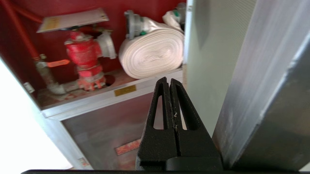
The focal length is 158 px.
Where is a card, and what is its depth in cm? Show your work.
Location: (72, 20)
Opposite edges: (40, 25), (105, 14)
Span in the image = √((105 - 40)² + (25 - 14)²) = 66 px
Real span ≈ 19.4 cm
Depth = focal length · real span / span in the image = 158 · 19.4 / 66 = 46.4 cm
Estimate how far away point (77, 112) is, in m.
0.627
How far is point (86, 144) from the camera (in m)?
0.764
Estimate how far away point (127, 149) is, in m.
0.936
